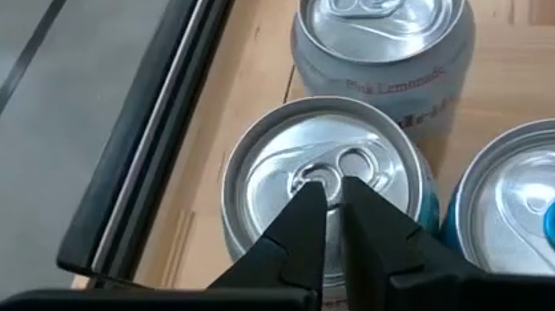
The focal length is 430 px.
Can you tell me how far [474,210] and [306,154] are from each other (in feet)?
0.151

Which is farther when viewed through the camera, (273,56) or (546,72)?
(273,56)

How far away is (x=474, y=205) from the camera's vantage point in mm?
100

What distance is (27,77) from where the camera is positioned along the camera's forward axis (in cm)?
169.2

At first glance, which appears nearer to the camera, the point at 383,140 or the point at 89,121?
the point at 383,140

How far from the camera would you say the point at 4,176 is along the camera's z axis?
1.512m

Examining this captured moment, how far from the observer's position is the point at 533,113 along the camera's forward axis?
0.237 meters

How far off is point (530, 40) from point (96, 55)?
1.668 metres

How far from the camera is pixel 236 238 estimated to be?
0.389 feet

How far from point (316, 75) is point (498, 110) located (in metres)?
0.150

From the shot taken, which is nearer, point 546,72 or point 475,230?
point 475,230

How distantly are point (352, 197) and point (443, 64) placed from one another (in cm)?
6.9

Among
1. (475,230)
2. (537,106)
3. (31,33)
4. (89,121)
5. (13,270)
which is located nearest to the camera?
(475,230)

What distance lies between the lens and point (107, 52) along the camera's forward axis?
1.646 metres

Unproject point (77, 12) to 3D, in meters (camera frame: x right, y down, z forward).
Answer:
(-0.841, -0.603, 1.786)

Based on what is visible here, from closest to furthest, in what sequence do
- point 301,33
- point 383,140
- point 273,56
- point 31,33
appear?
point 383,140, point 301,33, point 273,56, point 31,33

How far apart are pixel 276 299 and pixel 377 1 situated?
4.95 inches

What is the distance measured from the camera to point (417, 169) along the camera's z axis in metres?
0.115

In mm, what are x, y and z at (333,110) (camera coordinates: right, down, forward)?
(17, -13, 128)

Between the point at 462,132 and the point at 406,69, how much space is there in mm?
130

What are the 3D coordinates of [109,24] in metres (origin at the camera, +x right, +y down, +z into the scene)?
(-0.673, -0.527, 1.708)

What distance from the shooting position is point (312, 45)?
0.464 feet

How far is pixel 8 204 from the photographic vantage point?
1.455m
